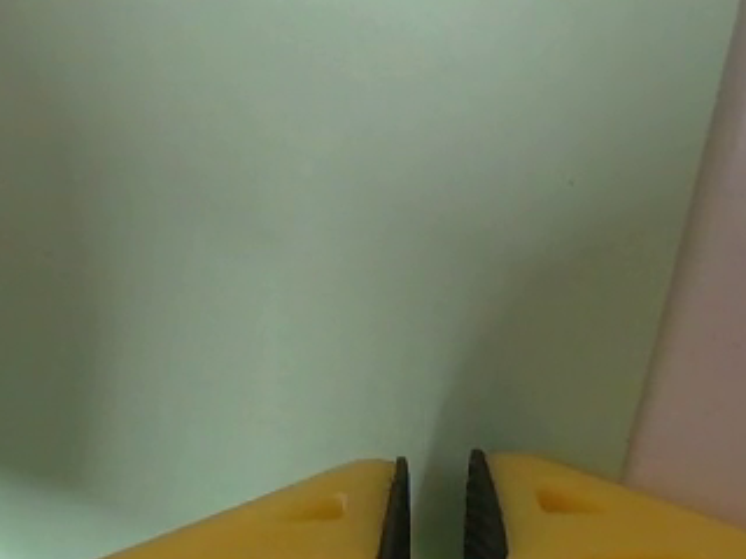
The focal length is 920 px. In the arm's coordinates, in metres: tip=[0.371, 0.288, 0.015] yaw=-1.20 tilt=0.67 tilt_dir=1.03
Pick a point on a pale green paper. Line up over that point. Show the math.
Pale green paper: pixel (334, 138)
Spot straight below the gripper: (454, 498)
Error right in the image ≈ -0.013 m
Error up in the image ≈ 0.037 m
Image right, in the arm's axes = (cos(yaw), sin(yaw)) = (cos(-1.20), sin(-1.20)) = (0.362, -0.932)
Image up, in the arm's axes = (-sin(yaw), cos(yaw)) = (0.932, 0.362)
Move = error right × image right + error up × image up = -0.013 × (0.362, -0.932) + 0.037 × (0.932, 0.362) = (0.030, 0.026) m
Target = tip + move = (0.371, 0.288) + (0.030, 0.026) = (0.401, 0.314) m
Length of the move = √(0.030² + 0.026²) = 0.040 m
Lined up to begin with (within 0.02 m)? 0.040 ≥ 0.02, so no
